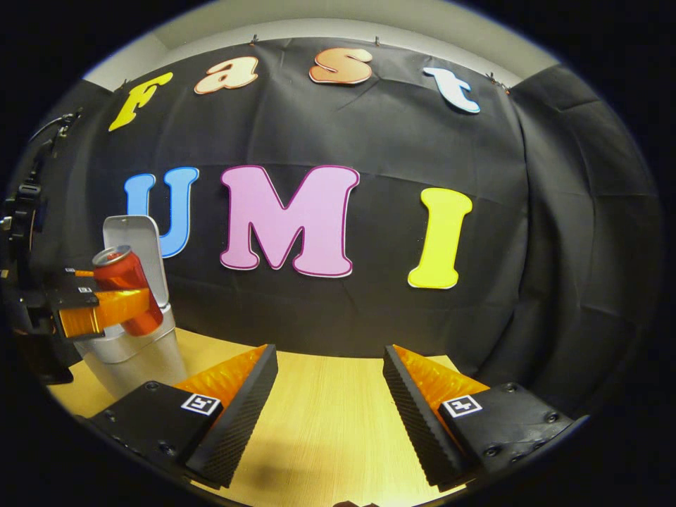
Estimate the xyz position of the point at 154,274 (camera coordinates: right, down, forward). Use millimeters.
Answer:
(-294, 37, 272)

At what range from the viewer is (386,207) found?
1.625ft

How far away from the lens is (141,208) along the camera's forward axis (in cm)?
46.0

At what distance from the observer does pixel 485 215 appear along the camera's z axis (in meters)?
0.515

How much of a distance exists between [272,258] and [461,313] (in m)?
0.556

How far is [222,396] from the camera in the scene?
2.77 inches

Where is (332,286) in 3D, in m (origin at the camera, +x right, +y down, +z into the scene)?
(-0.014, 0.089, 0.532)

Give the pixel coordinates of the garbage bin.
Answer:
(131,352)

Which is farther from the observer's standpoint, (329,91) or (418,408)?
(329,91)

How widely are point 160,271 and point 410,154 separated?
58.9 cm

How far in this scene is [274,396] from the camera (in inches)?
16.33

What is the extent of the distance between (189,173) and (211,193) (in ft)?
0.341

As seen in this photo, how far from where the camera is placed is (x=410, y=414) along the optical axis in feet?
0.241

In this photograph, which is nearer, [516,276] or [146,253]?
[146,253]

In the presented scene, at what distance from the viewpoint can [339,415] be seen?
1.235 ft

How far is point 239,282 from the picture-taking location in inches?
20.65

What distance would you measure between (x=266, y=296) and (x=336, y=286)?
180 millimetres

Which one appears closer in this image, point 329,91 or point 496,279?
point 329,91
